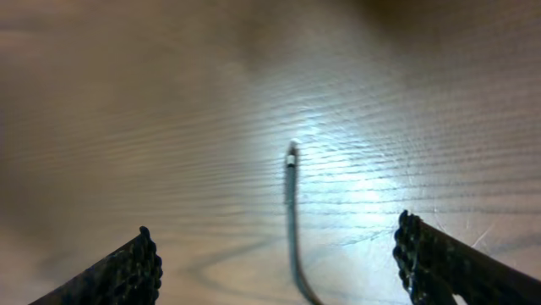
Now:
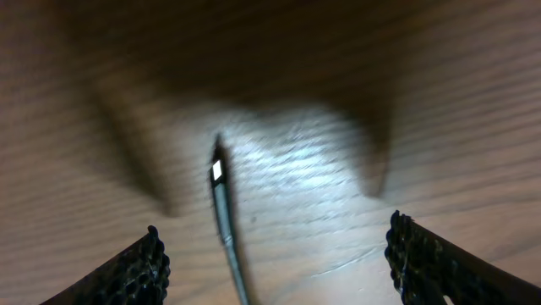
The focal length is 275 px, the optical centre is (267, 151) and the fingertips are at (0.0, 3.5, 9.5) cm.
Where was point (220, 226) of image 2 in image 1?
[286, 197]
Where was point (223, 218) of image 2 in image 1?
[289, 191]
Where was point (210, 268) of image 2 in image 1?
[273, 226]
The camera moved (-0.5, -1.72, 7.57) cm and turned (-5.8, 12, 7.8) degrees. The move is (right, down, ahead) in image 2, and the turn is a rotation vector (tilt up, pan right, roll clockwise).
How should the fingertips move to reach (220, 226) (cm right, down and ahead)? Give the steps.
In image 1: (286, 197)
Lens distortion: small
Corrected for the turn = (286, 197) rotated by (5.8, -12, -7.8) degrees = (233, 170)
Parallax in y = 170 − 226 = -56 px
Pixels from centre = 170 − 151 = 19 px
Depth = (focal length × move down − pixels from centre × move ahead) ÷ parallax = (275 × (-1.72) − 19 × 7.57) ÷ (-56) = (-473 − 143.83) ÷ (-56) = -616.83 ÷ (-56) = 11.0 cm
Right of the camera = (x − centre x) × depth ÷ focal length = (220 − 267) × 11.0 ÷ 275 = -1.9 cm
Down from the camera = (y − centre y) × depth ÷ focal length = (226 − 151) × 11.0 ÷ 275 = 3.0 cm
From the fingertips = (right, down, depth) − fingertips = (-1.9, 3.0, 11.0) − (0.0, 3.5, 9.5) = (-1.9, -0.5, 1.5) cm
Is that point where the fingertips would close? no
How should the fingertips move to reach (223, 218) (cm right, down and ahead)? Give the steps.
In image 1: (289, 191)
Lens distortion: small
Corrected for the turn = (289, 191) rotated by (5.8, -12, -7.8) degrees = (235, 164)
Parallax in y = 164 − 218 = -54 px
Pixels from centre = 164 − 151 = 13 px
Depth = (focal length × move down − pixels from centre × move ahead) ÷ parallax = (275 × (-1.72) − 13 × 7.57) ÷ (-54) = (-473 − 98.41) ÷ (-54) = -571.41 ÷ (-54) = 10.6 cm
Right of the camera = (x − centre x) × depth ÷ focal length = (223 − 267) × 10.6 ÷ 275 = -1.7 cm
Down from the camera = (y − centre y) × depth ÷ focal length = (218 − 151) × 10.6 ÷ 275 = 2.6 cm
From the fingertips = (right, down, depth) − fingertips = (-1.7, 2.6, 10.6) − (0.0, 3.5, 9.5) = (-1.7, -0.9, 1.1) cm
Is that point where the fingertips would close? maybe
